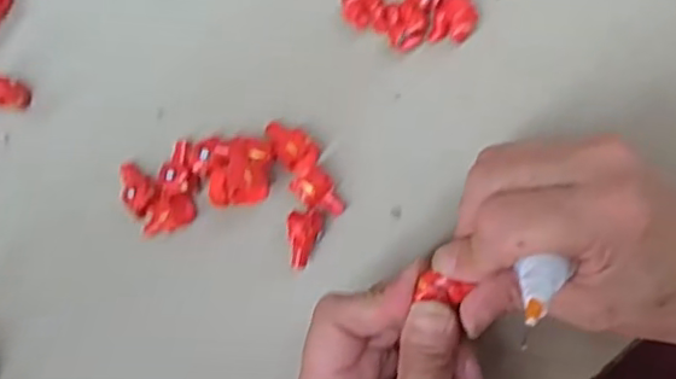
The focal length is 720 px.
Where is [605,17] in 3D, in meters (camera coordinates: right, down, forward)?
(0.114, -0.074, 0.289)

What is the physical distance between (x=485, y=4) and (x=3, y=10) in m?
0.233

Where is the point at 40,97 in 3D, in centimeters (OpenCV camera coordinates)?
(-13.9, -4.5, 38.3)

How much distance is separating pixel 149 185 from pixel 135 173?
1.3 centimetres

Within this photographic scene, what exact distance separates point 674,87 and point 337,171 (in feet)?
0.506

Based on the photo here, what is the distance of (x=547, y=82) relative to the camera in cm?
29.5

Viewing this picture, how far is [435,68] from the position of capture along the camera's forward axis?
0.316 metres

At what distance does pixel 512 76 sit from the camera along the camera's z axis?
302mm

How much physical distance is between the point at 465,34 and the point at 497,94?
29mm

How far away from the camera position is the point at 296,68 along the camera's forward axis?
1.110 ft

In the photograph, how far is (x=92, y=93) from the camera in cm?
37.7

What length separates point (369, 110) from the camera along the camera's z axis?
32.9cm

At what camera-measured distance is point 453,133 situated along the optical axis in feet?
1.030

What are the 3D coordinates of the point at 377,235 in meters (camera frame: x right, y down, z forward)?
(0.019, 0.021, 0.330)

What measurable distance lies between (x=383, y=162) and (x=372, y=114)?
0.074ft

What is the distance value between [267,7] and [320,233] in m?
0.106

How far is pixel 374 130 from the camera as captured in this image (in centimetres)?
32.8

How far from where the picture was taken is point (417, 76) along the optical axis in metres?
0.320
